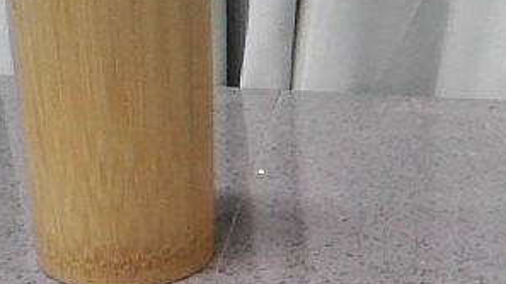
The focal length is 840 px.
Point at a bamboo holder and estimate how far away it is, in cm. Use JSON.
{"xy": [113, 116], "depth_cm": 32.0}
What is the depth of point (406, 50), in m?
0.692
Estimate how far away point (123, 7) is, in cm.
30.4
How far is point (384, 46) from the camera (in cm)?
68.2
